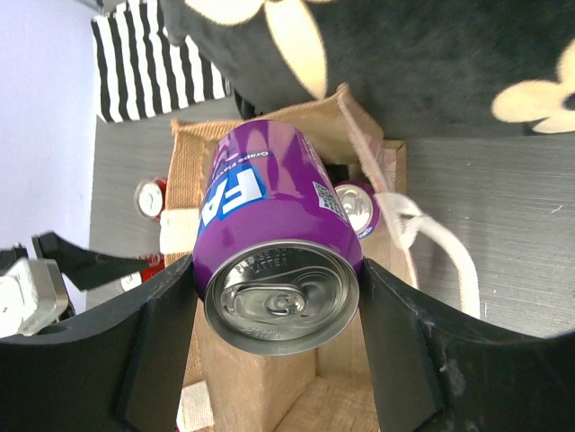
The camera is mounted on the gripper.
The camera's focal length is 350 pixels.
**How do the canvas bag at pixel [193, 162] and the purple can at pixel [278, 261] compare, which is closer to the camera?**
The purple can.

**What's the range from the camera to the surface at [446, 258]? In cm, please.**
43.4 centimetres.

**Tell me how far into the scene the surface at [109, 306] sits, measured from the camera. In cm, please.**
9.1 centimetres.

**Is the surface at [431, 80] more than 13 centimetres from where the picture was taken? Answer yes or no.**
Yes.

